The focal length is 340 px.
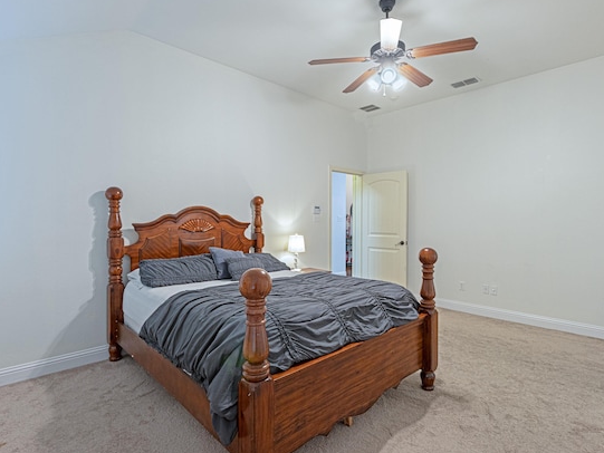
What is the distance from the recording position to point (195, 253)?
3.54 metres

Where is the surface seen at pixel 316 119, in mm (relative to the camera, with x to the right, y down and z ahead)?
(213, -1541, 4889)

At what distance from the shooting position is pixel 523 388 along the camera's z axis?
2.45m

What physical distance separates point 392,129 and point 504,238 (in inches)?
90.4

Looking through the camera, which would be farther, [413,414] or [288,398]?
[413,414]

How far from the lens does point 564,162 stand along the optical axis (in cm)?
375

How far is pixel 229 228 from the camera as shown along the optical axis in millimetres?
3880

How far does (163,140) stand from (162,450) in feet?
8.80

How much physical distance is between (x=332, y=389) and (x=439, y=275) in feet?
11.6

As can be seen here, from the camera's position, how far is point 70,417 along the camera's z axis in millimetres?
2177

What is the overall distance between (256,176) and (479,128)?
117 inches

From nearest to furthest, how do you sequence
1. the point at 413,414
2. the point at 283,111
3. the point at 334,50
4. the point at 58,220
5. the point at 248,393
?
the point at 248,393 < the point at 413,414 < the point at 58,220 < the point at 334,50 < the point at 283,111

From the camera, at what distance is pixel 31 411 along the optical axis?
2273 mm

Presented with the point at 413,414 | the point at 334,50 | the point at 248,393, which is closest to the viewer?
the point at 248,393

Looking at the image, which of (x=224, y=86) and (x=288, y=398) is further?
(x=224, y=86)

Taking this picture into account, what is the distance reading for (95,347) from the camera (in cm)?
305

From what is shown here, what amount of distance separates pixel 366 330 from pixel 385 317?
0.74ft

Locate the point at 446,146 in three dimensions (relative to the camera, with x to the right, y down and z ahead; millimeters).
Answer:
(2030, -1126, 4725)

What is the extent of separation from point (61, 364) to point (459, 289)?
14.8 ft

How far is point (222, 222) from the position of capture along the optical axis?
382cm

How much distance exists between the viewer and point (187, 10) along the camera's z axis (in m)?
2.81

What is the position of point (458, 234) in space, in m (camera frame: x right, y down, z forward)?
(2.15, 0.11, 4.63)

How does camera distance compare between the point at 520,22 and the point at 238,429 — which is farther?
the point at 520,22
